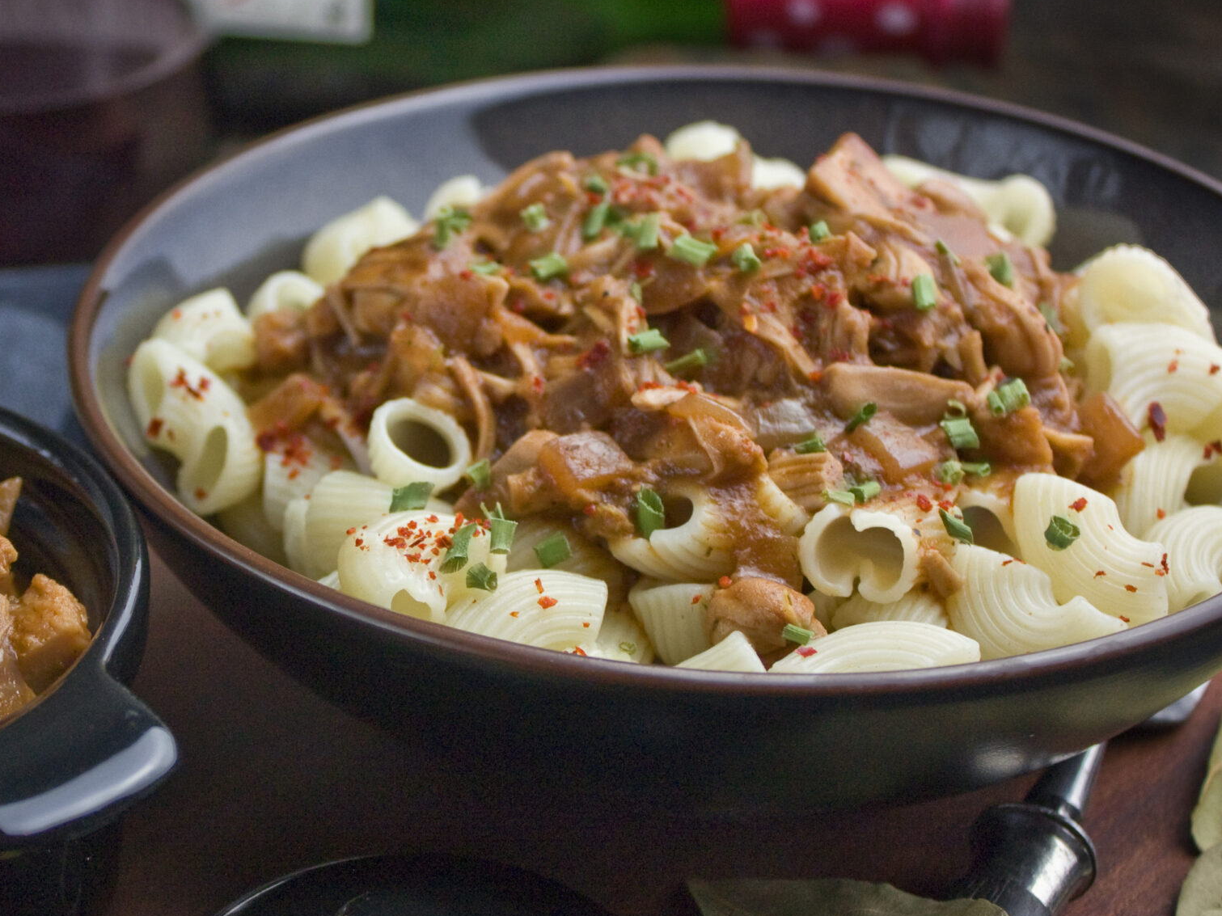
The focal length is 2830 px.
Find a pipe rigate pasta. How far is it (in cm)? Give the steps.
Pixel: (881, 650)
Edge pixels: (768, 669), (977, 643)
Size in the image = √((977 - 768)² + (669 - 643)²) = 211 px
True size ≈ 2.8 cm
Depth = focal length × true size / size in the image = 2830 × 2.8 / 211 = 37.6 cm
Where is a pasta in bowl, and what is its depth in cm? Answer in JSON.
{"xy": [733, 411], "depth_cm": 40.1}
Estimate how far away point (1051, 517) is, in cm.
39.3
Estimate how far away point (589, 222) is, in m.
0.44
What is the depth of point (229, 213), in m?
0.47
